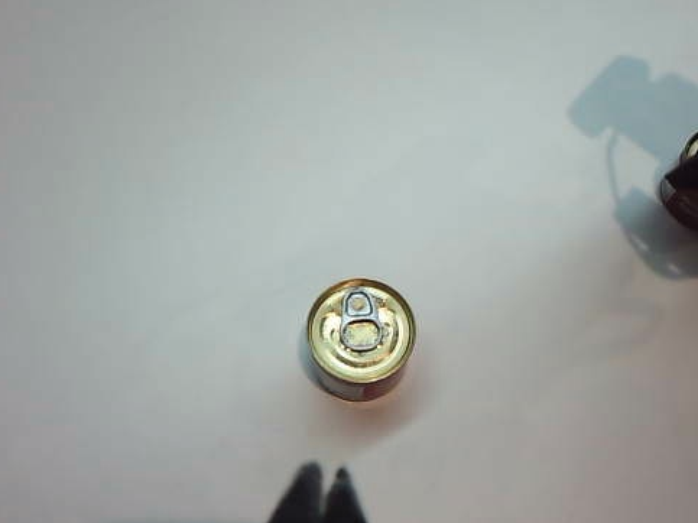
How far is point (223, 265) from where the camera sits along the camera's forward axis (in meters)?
0.380

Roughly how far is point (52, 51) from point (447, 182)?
0.278 meters

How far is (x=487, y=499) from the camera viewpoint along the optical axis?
0.326 m

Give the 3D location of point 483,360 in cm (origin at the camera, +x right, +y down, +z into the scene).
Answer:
(7.3, 5.4, 35.7)

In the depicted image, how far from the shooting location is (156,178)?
405 mm

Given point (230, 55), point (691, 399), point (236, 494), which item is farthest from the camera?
point (230, 55)

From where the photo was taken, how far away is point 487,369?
1.164ft

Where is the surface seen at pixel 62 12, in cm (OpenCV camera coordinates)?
(-19.8, -17.4, 46.4)

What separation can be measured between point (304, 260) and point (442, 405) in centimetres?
11.3

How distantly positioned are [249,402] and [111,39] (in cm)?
27.2

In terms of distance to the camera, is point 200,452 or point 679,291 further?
point 679,291

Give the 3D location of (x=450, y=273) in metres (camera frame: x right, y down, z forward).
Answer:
(0.059, 0.007, 0.380)

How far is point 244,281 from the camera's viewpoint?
37.6 centimetres

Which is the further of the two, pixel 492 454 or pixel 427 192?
pixel 427 192

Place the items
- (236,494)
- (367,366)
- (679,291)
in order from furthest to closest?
1. (679,291)
2. (236,494)
3. (367,366)

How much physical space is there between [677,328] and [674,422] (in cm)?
5.4

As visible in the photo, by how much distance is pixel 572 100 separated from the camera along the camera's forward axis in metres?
0.438

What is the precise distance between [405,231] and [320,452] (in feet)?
0.443

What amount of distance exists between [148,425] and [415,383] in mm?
137

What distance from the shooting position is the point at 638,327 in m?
0.366

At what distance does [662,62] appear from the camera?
0.455 m

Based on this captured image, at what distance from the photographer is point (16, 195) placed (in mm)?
399

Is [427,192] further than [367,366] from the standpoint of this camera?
Yes
